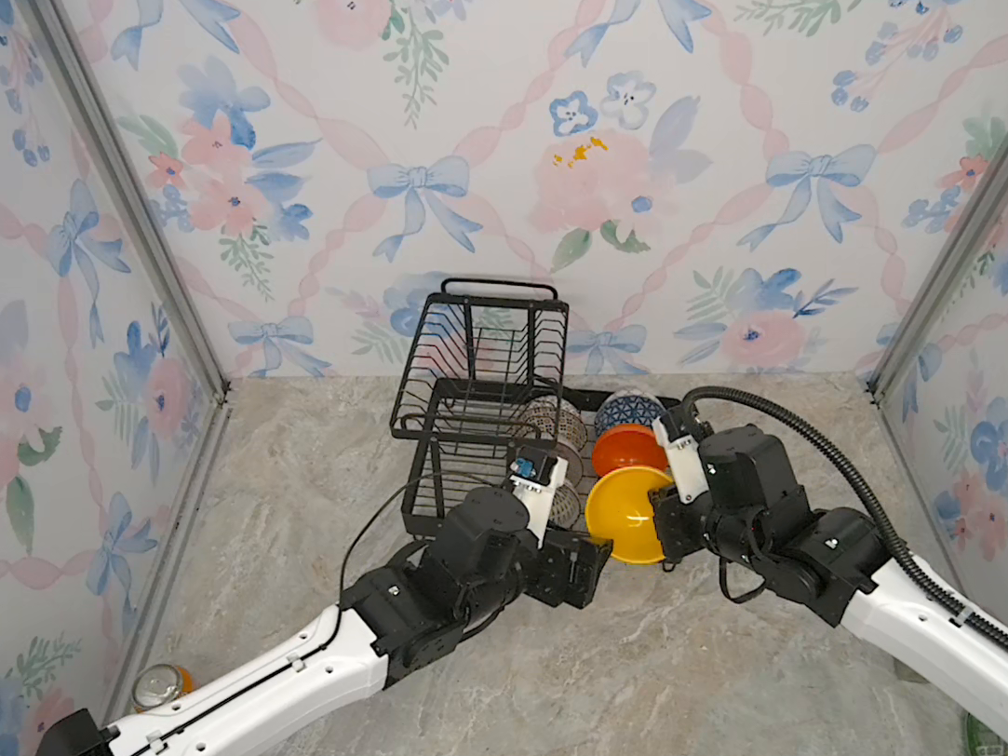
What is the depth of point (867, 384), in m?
1.26
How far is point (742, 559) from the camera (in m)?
0.60
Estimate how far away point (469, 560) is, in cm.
54.8
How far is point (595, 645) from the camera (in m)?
0.93
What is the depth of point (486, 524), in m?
0.55
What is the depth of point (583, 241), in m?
1.06
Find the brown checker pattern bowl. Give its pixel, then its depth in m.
(563, 422), 1.113 m
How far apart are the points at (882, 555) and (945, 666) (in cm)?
8.5
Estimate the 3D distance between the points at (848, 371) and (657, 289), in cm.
41.5
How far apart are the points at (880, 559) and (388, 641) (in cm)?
37.2
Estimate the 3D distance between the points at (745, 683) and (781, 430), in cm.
46.2
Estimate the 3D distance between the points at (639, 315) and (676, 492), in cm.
55.1
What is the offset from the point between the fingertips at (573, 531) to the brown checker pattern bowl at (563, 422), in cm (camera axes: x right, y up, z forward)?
1.6, 13.5, 35.7
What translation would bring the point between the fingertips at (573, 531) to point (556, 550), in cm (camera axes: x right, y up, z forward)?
-2.6, -0.7, -10.7
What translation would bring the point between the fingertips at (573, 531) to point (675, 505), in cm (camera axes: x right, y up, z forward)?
9.3, 3.3, -7.2
